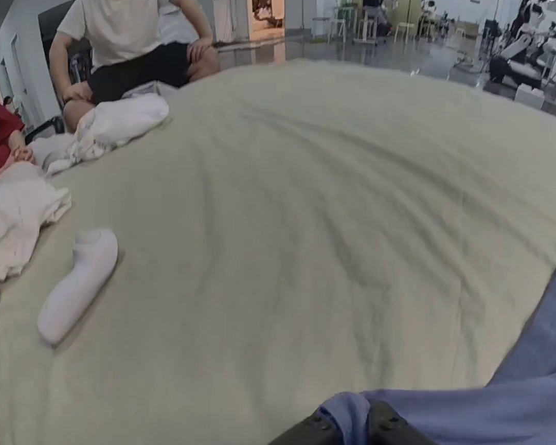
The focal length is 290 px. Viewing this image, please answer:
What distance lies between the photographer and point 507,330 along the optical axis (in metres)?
0.164

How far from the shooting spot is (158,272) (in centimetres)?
27.0

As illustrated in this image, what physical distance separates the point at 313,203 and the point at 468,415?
247mm

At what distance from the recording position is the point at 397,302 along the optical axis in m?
0.207

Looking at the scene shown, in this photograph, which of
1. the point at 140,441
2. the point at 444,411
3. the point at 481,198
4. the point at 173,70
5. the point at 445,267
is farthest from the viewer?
the point at 173,70

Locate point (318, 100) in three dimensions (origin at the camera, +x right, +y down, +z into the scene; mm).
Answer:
(73, -263, 593)

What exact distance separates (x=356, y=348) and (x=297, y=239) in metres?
0.118

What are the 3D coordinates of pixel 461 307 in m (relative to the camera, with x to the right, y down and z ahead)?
(0.143, 0.064, 0.189)

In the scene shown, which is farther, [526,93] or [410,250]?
[526,93]

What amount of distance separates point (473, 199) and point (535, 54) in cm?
397.1

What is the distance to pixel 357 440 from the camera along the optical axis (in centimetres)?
7.4

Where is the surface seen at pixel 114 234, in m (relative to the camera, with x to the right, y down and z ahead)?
(-0.186, 0.005, 0.305)

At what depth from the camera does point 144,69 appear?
127.4 cm

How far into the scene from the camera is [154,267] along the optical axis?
0.906 feet

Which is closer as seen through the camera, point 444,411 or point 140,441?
point 444,411

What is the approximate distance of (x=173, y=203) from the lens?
35.4cm

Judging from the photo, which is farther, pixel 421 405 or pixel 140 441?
pixel 140 441

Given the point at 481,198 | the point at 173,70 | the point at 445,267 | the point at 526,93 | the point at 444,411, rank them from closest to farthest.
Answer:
the point at 444,411
the point at 445,267
the point at 481,198
the point at 173,70
the point at 526,93

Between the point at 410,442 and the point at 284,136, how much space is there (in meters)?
0.444

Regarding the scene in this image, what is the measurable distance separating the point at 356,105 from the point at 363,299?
0.463 metres

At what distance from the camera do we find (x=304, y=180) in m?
0.348

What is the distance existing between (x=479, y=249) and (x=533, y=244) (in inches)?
3.14

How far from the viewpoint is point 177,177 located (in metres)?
0.404
